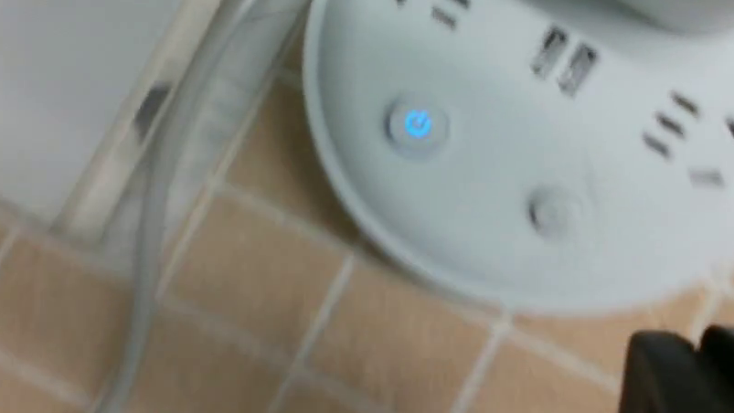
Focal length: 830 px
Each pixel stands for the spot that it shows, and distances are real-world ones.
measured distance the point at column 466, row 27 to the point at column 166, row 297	12.4 cm.
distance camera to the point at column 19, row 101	22.9 cm.
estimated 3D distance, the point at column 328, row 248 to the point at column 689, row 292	11.4 cm.
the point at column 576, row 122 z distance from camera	23.3 cm.
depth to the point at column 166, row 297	26.2 cm.
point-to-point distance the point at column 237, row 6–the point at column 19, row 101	6.7 cm.
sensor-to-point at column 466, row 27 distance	23.6 cm.
